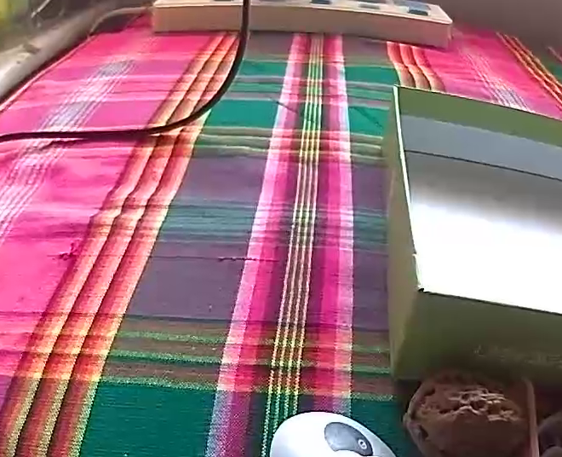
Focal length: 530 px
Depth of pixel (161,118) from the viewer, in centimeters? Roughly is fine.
28 cm.
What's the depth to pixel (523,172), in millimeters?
253 mm.
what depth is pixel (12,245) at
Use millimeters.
200 mm.
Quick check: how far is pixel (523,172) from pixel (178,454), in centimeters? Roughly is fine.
22 cm.
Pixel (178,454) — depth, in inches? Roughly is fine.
5 in.
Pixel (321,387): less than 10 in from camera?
Yes.
